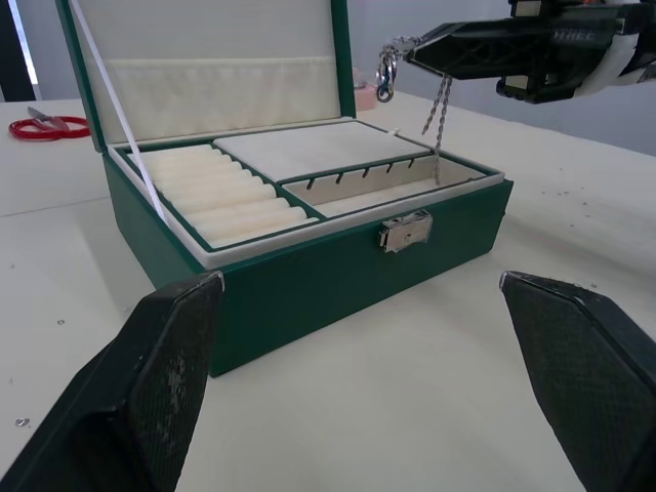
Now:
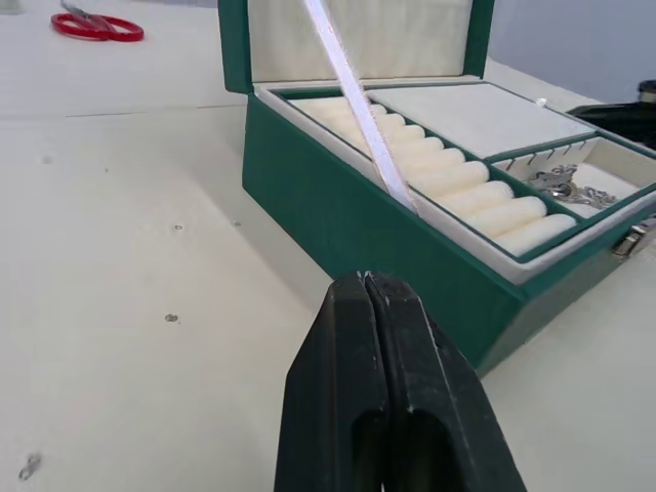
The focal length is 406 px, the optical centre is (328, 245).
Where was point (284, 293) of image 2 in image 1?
hidden
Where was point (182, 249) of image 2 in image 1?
[59, 348]
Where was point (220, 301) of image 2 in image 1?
hidden
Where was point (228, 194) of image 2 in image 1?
[126, 282]
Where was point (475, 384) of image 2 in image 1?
on the gripper
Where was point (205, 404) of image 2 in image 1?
out of view
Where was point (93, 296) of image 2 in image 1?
out of view
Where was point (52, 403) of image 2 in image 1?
out of view
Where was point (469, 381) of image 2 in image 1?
on the gripper
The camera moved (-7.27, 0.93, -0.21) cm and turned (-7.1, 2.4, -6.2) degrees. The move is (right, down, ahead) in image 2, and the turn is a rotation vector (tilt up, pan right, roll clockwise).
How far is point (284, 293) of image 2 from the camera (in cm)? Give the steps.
Same point in image 1: hidden, so can't triangulate
Depth by eye: about 18.4 cm
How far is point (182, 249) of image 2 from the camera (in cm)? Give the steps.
Same point in image 1: (59, 348)
Lens distortion: small
Without the rotation = (59, 348) rotated by (7.1, -2.4, 6.2) degrees = (32, 268)
Disparity in x = 32 - 182 = -150 px
Pixels from centre = 32 - 328 = -296 px
Depth = (focal length * move right - pixels from centre * move ahead) / disparity = (406 * (-7.27) - (-296) * (-0.21)) / (-150) = (-2951.62 - 62.16) / (-150) = -3013.78 / (-150) = 20.1 cm
